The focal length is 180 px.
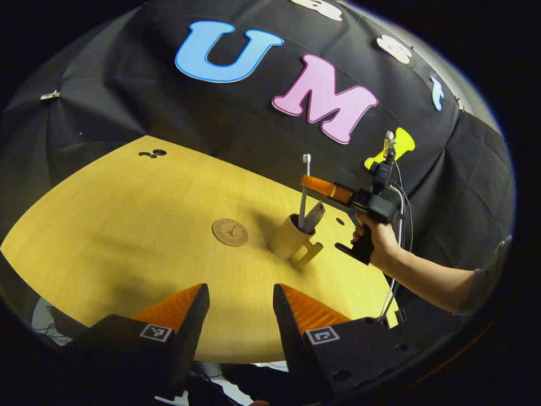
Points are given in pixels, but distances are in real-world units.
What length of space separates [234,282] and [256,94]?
0.628m

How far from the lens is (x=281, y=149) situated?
68.2 cm

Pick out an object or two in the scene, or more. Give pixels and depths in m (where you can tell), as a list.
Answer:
- cup [288,242]: 0.395 m
- brush [303,194]
- counter [122,225]: 0.257 m

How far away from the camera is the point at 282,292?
0.127 metres

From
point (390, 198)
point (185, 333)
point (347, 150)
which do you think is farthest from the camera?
point (390, 198)

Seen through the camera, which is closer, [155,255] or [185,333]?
[185,333]

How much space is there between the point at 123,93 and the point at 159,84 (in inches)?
5.84

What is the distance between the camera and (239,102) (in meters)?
0.533

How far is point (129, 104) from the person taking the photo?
1.371ft

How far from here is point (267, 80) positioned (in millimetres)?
482

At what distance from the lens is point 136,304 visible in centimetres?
16.5

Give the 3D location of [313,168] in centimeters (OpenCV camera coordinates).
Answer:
(18.5, -16.8, 74.9)

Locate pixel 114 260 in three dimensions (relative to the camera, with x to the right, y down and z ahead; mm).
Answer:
(-250, 106, 197)

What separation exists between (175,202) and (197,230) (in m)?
0.106

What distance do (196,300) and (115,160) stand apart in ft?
1.798

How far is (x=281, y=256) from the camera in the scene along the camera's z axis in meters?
0.413

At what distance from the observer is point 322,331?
0.069 meters

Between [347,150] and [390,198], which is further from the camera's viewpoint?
[390,198]
